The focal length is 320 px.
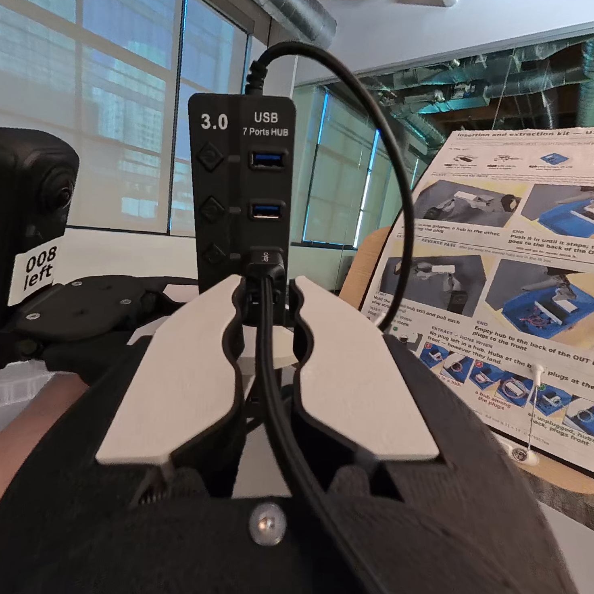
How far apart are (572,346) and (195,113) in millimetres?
412

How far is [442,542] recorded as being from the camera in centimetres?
5.0

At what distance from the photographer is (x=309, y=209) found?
466.2 cm

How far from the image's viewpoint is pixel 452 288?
17.00 inches

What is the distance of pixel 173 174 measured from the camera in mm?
2954

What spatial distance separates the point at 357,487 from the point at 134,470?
41mm

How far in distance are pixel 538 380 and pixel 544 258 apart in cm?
13.9

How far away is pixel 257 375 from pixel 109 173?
120.53 inches

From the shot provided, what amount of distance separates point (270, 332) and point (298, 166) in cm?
385.9

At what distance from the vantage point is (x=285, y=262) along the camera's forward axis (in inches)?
6.24

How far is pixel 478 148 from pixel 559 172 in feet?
0.406

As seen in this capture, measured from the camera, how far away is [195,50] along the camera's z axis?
2.832m

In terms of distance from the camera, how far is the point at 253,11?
305.5 centimetres

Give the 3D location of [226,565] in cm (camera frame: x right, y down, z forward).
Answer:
(-1.0, 3.8, 4.5)

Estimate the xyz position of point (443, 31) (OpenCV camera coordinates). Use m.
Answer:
(1.047, -1.936, 2.469)

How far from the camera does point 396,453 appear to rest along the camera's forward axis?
2.60 inches

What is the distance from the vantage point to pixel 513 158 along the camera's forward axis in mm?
485

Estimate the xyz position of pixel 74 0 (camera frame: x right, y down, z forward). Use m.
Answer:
(-1.532, -2.028, 2.103)
